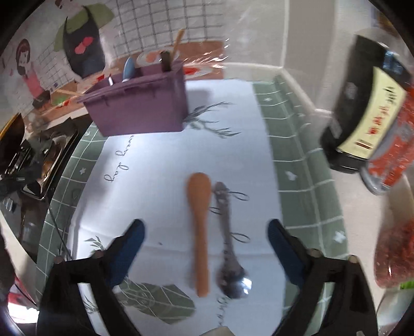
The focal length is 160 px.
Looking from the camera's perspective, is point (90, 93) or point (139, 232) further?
point (90, 93)

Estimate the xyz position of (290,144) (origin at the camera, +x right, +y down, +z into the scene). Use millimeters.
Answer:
(130, -48, 219)

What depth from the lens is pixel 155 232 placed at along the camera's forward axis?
0.551 feet

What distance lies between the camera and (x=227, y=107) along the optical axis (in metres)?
0.286

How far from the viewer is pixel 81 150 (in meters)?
0.254

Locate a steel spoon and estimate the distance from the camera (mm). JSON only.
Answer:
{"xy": [227, 243], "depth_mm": 156}

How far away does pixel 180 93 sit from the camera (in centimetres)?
21.7

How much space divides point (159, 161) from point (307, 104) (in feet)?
0.840

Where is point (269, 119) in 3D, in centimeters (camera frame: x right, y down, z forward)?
(11.4, -10.0, 25.7)

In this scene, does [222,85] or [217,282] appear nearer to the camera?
[217,282]

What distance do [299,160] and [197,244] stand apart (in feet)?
0.582

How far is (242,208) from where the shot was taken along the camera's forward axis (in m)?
0.178

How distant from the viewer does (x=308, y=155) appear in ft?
0.627

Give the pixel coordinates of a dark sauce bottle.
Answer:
(367, 103)

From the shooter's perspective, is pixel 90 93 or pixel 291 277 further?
pixel 90 93

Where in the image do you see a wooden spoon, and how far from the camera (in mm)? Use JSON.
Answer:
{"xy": [199, 232], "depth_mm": 162}

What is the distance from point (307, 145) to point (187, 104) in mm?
213

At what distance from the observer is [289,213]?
0.166 m

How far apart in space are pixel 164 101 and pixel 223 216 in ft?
0.576

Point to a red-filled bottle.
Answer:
(396, 144)

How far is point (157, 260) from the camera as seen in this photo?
5.89 inches
